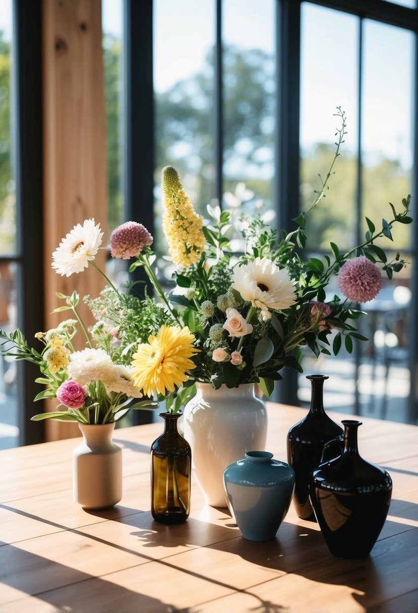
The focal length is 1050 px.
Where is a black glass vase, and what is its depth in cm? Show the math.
Pixel: (309, 445)
Endpoints: (298, 515), (321, 374)
Apparent span = √((321 - 298)² + (515 - 374)²) = 143 px
Physical span ≈ 22.9 cm
Depth = focal length · physical span / apparent span = 1050 · 22.9 / 143 = 168.1 cm
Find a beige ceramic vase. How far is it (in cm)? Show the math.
Pixel: (97, 468)
Endpoints: (96, 508), (97, 424)
Apparent span = √((97 - 96)² + (508 - 424)²) = 84 px
Physical span ≈ 13.8 cm
Depth = focal length · physical span / apparent span = 1050 · 13.8 / 84 = 172.5 cm
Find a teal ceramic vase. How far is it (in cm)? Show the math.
Pixel: (258, 494)
Endpoints: (258, 540), (259, 451)
Apparent span = √((259 - 258)² + (540 - 451)²) = 89 px
Physical span ≈ 13.4 cm
Depth = focal length · physical span / apparent span = 1050 · 13.4 / 89 = 158.1 cm
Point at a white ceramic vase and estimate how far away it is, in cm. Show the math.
Pixel: (222, 433)
Endpoints: (206, 503), (235, 388)
Apparent span = √((235 - 206)² + (503 - 388)²) = 119 px
Physical span ≈ 19.4 cm
Depth = focal length · physical span / apparent span = 1050 · 19.4 / 119 = 171.2 cm
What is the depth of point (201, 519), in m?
1.698
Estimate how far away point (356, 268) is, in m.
1.593
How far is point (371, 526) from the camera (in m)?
1.520
